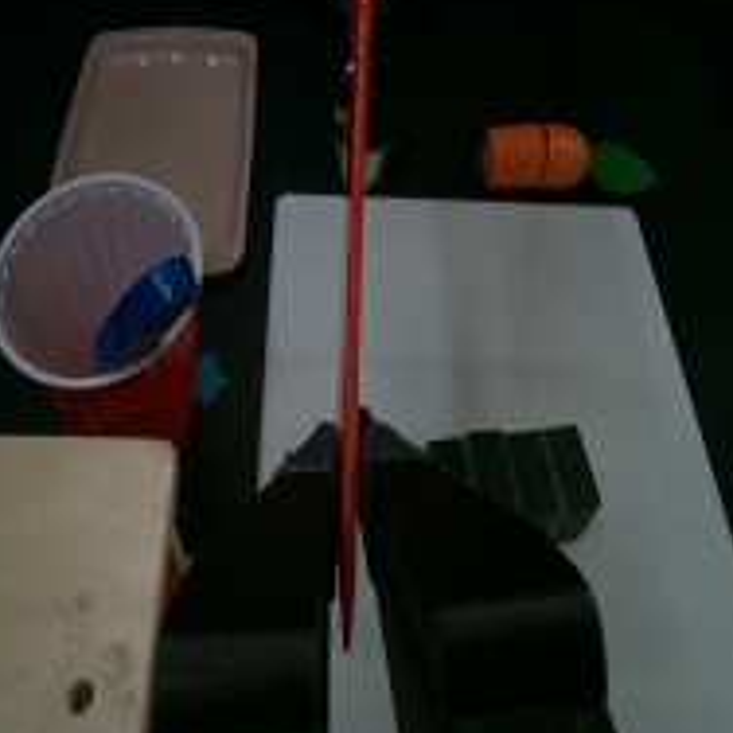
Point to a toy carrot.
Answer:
(540, 154)

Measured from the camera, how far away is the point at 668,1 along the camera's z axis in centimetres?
63.3

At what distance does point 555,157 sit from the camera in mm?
466

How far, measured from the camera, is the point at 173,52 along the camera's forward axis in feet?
1.764

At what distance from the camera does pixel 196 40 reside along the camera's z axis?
1.759 ft

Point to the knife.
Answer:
(360, 239)
